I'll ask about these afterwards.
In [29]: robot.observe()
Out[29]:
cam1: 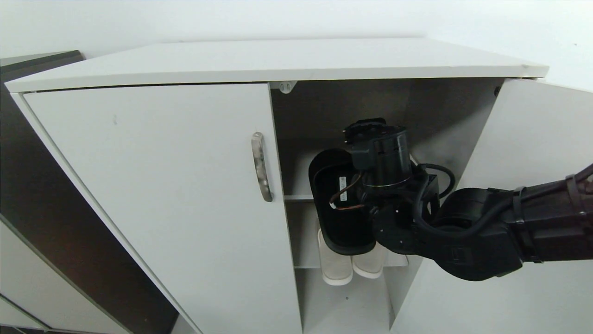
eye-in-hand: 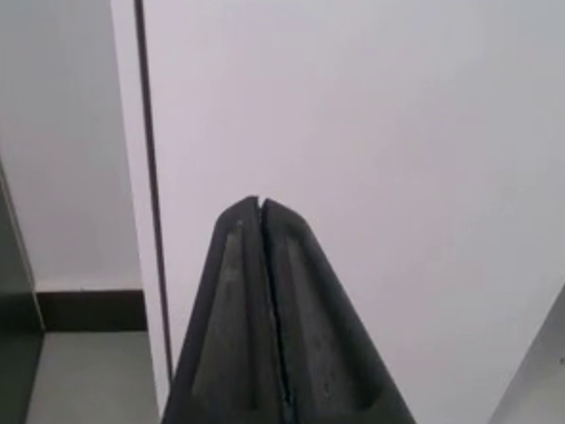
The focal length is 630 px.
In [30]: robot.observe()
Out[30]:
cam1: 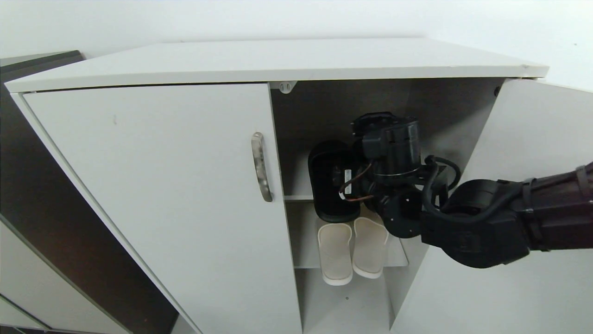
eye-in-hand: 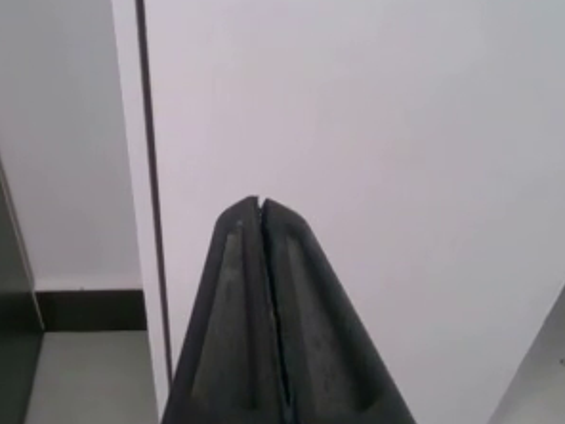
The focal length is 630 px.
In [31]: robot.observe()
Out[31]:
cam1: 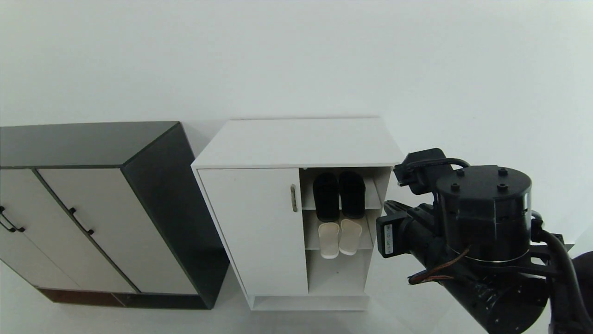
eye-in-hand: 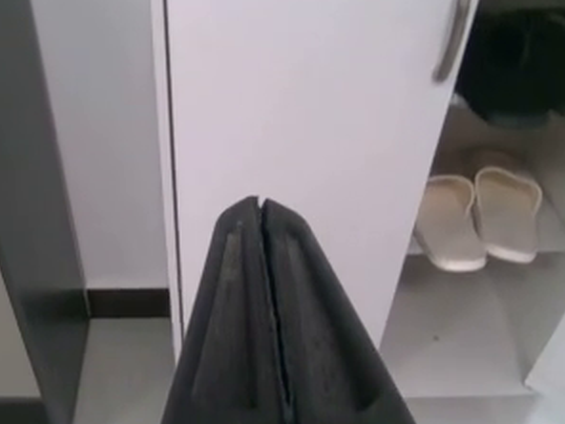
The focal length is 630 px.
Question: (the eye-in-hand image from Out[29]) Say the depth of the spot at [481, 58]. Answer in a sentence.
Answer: The depth is 31 centimetres.

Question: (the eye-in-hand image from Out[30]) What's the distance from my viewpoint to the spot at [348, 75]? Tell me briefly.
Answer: Maybe 30 centimetres.

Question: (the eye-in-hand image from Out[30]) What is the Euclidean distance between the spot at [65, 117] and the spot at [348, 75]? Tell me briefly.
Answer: ~41 centimetres

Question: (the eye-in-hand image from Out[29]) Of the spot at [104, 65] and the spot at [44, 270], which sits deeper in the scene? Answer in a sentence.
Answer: I'd go with the spot at [44, 270].

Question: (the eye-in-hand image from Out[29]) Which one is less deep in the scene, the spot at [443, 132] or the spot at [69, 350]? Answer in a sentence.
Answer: Pretty sure it's the spot at [443, 132].

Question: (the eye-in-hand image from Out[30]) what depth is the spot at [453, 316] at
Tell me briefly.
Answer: 43 centimetres.

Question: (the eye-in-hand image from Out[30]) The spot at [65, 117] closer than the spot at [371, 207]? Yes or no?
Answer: no

